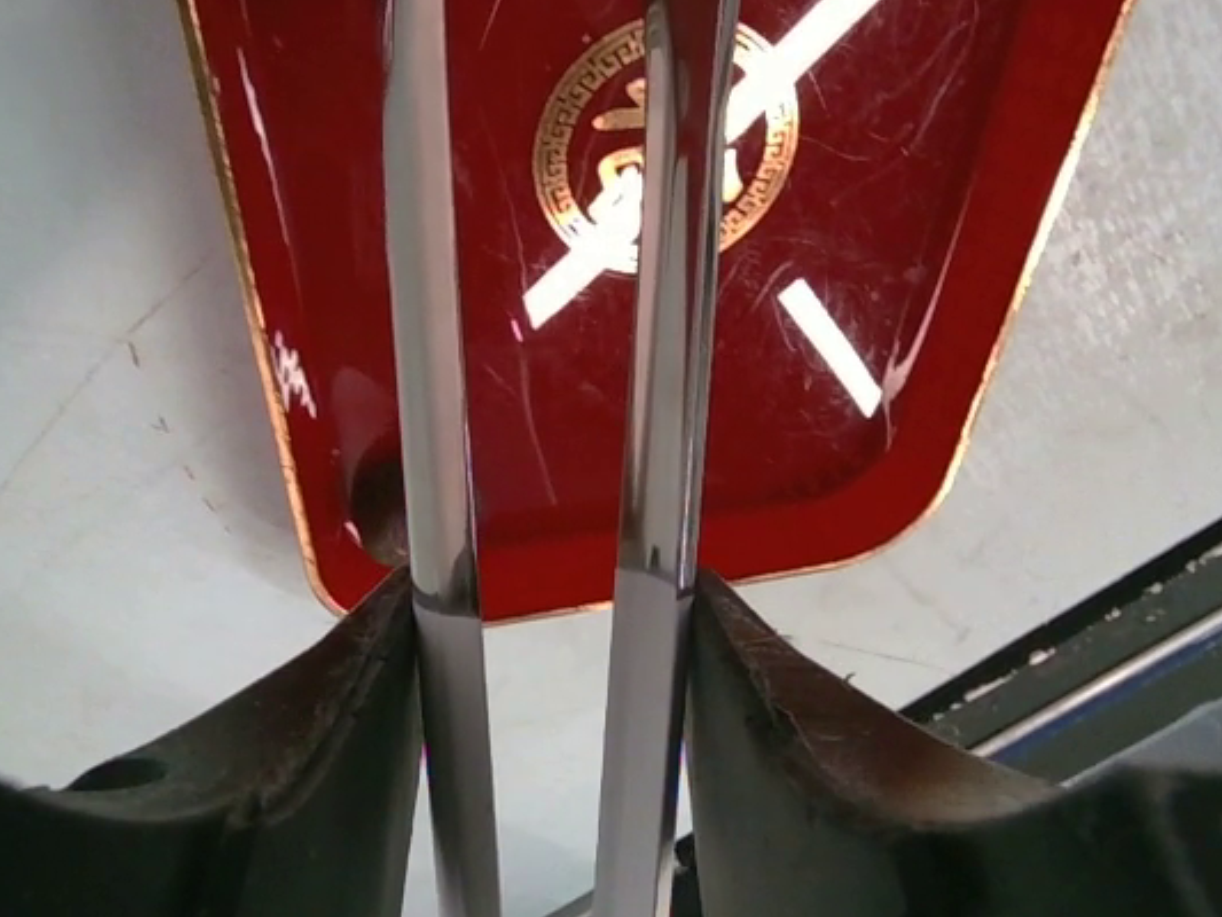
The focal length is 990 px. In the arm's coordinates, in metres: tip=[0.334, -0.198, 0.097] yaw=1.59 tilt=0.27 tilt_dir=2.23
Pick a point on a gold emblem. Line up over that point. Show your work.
Gold emblem: pixel (601, 83)
Where the gripper would land: (554, 582)
Gap right in the picture ≈ 0.028 m
Gap up in the picture ≈ 0.042 m
Picture right, in the arm's axes = (cos(yaw), sin(yaw)) = (cos(1.59), sin(1.59)) = (-0.019, 1.000)
Picture up, in the arm's axes = (-sin(yaw), cos(yaw)) = (-1.000, -0.019)
Move = gap right · picture right + gap up · picture up = 0.028 · (-0.019, 1.000) + 0.042 · (-1.000, -0.019) = (-0.043, 0.027) m
New position = tip + move = (0.334, -0.198) + (-0.043, 0.027) = (0.291, -0.171) m
Length of the move = √((-0.043)² + 0.027²) = 0.051 m
Lined up before the move (within 0.02 m)? 0.051 ≥ 0.02, so no
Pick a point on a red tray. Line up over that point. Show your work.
Red tray: pixel (904, 152)
Where the gripper would land: (554, 582)
Gap right in the picture ≈ 0.097 m
Gap up in the picture ≈ 0.021 m
Picture right, in the arm's axes = (cos(yaw), sin(yaw)) = (cos(1.59), sin(1.59)) = (-0.019, 1.000)
Picture up, in the arm's axes = (-sin(yaw), cos(yaw)) = (-1.000, -0.019)
Move = gap right · picture right + gap up · picture up = 0.097 · (-0.019, 1.000) + 0.021 · (-1.000, -0.019) = (-0.023, 0.097) m
New position = tip + move = (0.334, -0.198) + (-0.023, 0.097) = (0.311, -0.101) m
Length of the move = √((-0.023)² + 0.097²) = 0.100 m
Lined up before the move (within 0.02 m)? 0.100 ≥ 0.02, so no
